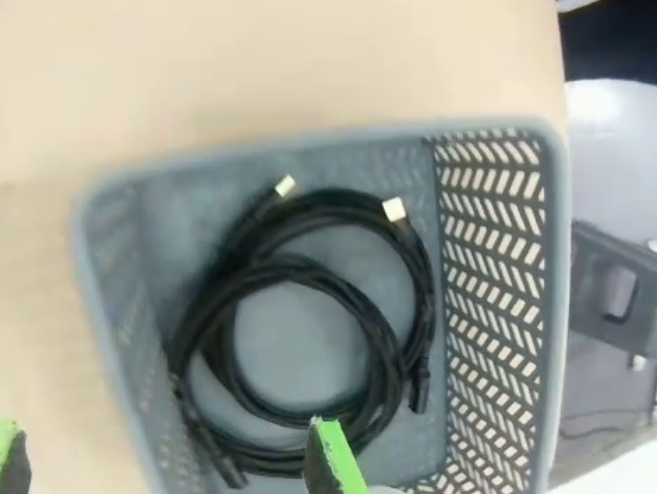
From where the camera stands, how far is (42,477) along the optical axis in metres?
0.315

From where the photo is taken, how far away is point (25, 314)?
29.1 centimetres

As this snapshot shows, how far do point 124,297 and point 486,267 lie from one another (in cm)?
21.0

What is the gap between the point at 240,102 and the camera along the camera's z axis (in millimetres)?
301

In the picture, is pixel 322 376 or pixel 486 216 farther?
pixel 322 376

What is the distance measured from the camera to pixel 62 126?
275 millimetres

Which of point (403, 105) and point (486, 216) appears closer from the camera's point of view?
point (486, 216)

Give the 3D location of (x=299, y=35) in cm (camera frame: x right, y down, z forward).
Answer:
(-1.8, -13.3, 30.1)

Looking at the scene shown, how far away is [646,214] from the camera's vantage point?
152.0 cm

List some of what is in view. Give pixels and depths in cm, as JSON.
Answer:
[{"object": "basket wall", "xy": [491, 310], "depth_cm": 30.7}]

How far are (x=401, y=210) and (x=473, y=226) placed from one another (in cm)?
4.9

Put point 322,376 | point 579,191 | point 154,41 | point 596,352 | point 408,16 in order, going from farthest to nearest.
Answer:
point 596,352
point 579,191
point 322,376
point 408,16
point 154,41

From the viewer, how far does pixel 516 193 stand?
0.262 m

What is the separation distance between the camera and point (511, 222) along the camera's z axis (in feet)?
0.893

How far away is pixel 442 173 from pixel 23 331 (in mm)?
301

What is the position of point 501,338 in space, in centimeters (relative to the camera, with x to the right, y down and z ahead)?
(10.8, 5.5, 30.0)

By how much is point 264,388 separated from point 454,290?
15.0cm

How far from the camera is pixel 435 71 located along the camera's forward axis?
32.9cm
